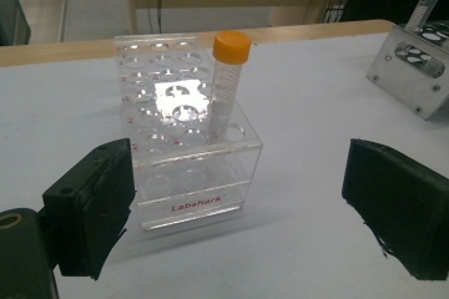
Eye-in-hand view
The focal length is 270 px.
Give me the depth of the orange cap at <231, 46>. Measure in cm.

I'd say 14.6 cm.

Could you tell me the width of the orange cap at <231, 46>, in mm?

Something like 20 mm.

